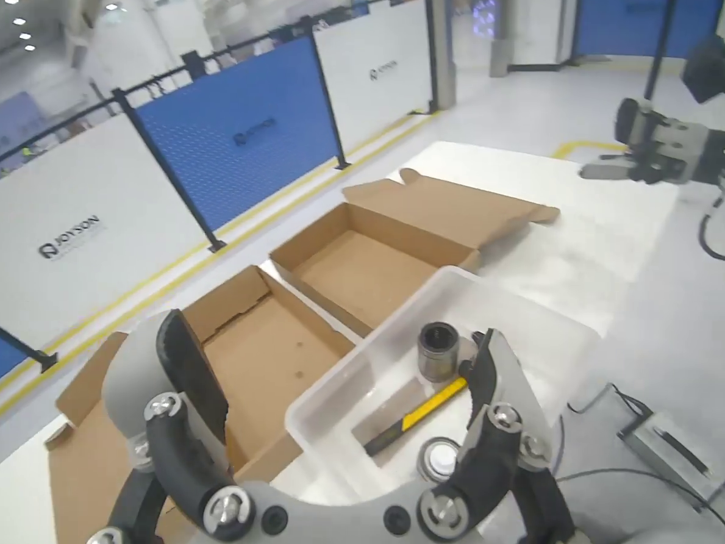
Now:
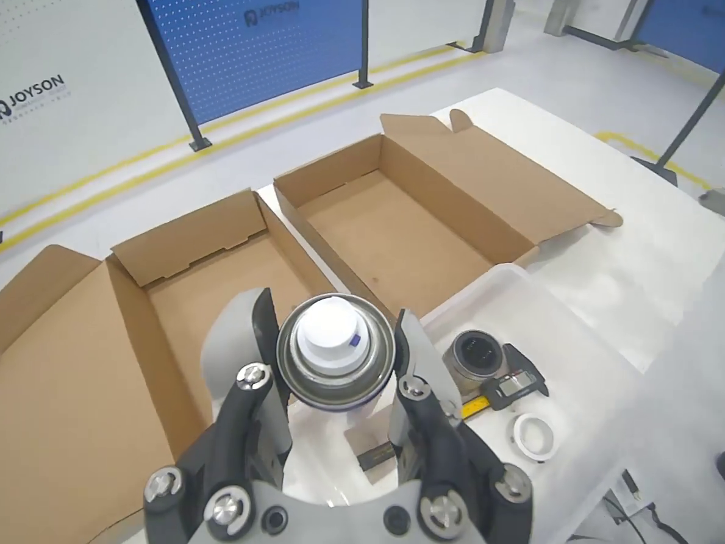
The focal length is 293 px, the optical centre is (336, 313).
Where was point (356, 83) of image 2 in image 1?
[337, 166]
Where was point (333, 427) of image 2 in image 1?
[341, 427]
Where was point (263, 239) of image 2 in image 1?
[269, 300]
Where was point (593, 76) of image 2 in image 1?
[544, 99]
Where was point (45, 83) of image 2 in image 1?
[83, 223]
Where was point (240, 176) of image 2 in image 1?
[253, 263]
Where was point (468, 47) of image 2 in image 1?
[426, 111]
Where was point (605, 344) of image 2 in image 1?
[536, 306]
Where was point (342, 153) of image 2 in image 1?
[317, 223]
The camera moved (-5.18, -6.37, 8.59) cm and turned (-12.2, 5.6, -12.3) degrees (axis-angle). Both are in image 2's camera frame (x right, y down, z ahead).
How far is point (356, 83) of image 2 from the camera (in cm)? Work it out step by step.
Match in image 1: (337, 166)
Lens distortion: too large to triangulate
Depth ≈ 242.0 cm
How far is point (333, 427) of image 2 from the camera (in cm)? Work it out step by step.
Match in image 1: (341, 427)
Lens distortion: small
Corrected for the turn = (341, 427) rotated by (12.2, -5.6, 12.3) degrees = (296, 356)
Disparity in y = 356 − 427 = -71 px
Pixels from centre = 356 − 313 = 43 px
Depth = (focal length × move down − pixels from centre × move ahead) ÷ disparity = (293 × (-6.37) − 43 × 8.59) ÷ (-71) = (-1866.41 − 369.37) ÷ (-71) = -2235.78 ÷ (-71) = 31.5 cm
